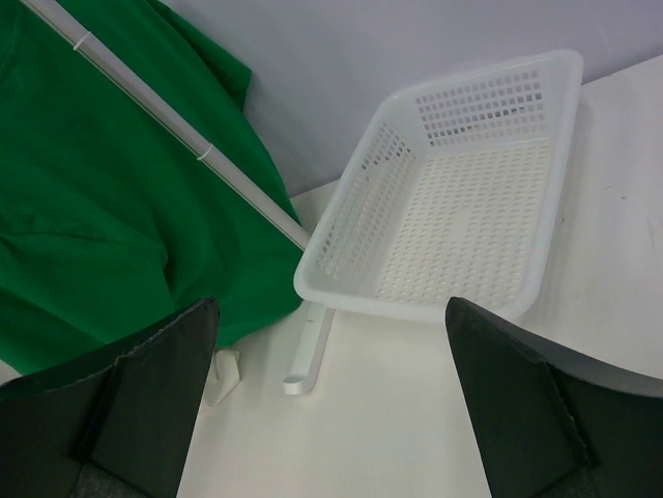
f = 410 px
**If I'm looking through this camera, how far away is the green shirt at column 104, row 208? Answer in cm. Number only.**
39.1

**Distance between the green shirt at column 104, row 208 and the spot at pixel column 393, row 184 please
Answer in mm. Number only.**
368

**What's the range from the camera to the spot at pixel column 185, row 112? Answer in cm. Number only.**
51.4

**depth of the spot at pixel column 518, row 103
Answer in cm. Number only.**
51.0

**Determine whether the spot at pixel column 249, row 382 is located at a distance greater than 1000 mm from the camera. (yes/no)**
no

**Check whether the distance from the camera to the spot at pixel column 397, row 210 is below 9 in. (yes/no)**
no

